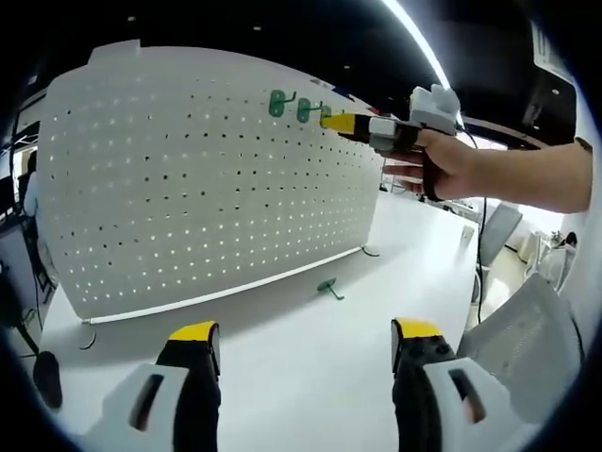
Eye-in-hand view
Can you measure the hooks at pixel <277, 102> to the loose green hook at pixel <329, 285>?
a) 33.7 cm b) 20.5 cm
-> a)
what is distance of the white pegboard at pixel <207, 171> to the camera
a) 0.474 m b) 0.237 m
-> b)
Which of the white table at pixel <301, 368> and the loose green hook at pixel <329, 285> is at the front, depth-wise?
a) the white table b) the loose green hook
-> a)
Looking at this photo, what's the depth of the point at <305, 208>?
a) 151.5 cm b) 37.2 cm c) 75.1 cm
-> b)
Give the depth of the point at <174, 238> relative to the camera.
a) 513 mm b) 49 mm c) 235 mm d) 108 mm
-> c)
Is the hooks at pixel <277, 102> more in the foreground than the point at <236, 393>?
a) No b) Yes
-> a)
